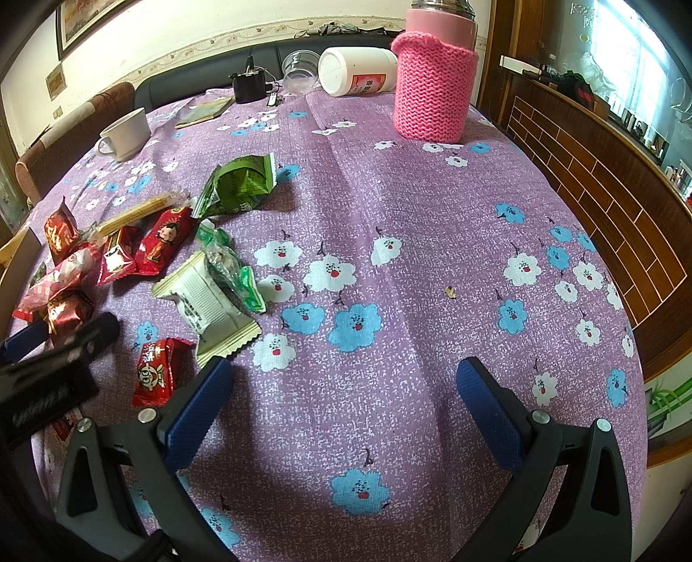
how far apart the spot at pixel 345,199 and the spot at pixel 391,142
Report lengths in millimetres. 94
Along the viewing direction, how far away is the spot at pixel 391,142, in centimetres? 21.7
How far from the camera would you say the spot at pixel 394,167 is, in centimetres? 19.3
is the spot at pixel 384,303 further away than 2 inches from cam yes
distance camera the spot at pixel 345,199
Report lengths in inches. 6.9
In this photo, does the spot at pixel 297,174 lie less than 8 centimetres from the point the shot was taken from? no
